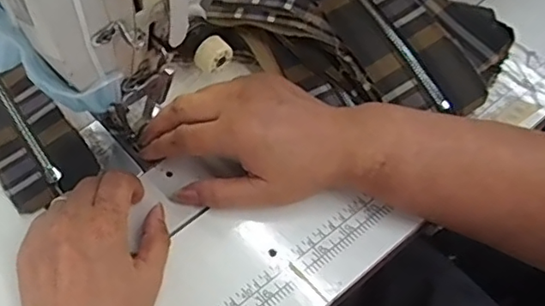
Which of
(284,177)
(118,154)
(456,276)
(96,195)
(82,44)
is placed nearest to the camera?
(82,44)

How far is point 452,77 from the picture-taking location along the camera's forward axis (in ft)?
1.48

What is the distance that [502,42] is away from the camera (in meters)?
0.48

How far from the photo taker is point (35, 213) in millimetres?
393

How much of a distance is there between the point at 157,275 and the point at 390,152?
171 mm

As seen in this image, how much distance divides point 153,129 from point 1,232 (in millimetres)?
132

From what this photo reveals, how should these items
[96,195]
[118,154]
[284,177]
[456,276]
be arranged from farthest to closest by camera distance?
[456,276] → [118,154] → [284,177] → [96,195]

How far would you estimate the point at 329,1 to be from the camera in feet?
1.53

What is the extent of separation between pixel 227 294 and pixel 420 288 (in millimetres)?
264

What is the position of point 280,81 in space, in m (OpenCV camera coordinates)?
(0.004, -0.050, 0.413)

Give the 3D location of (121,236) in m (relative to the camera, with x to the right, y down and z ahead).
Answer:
(-0.092, 0.050, 0.337)

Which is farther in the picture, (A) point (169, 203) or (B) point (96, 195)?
(A) point (169, 203)

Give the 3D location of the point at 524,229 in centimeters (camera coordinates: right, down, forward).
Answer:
(15.8, 4.9, 38.2)

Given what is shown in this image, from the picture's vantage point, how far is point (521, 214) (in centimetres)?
38.0

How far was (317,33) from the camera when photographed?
0.46 m

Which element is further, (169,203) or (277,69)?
(277,69)

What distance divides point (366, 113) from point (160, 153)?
0.15 meters

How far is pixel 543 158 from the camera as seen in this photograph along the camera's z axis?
38.4cm

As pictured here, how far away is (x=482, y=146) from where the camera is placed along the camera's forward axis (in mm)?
387

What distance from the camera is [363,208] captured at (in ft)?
1.36

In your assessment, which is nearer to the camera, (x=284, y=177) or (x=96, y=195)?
(x=96, y=195)

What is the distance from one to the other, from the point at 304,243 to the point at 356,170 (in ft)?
0.20

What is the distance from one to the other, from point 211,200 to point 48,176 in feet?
0.41
